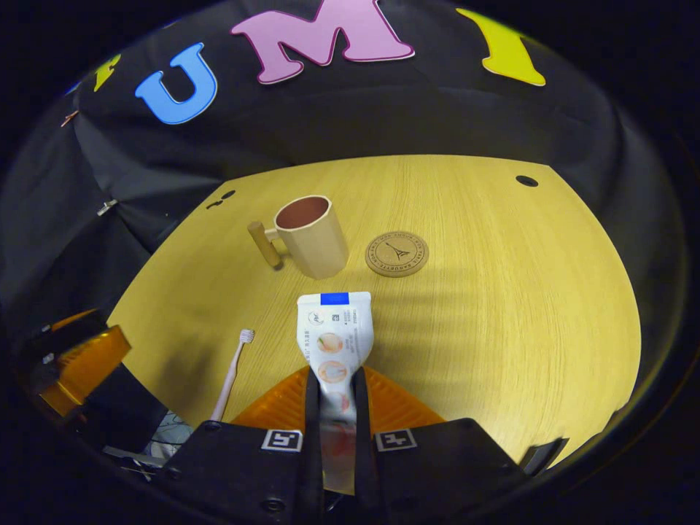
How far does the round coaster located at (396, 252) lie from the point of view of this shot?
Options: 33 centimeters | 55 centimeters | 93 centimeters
33 centimeters

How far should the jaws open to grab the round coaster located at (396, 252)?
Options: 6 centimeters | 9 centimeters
9 centimeters

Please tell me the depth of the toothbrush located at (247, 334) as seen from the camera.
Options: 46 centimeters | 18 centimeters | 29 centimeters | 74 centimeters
29 centimeters

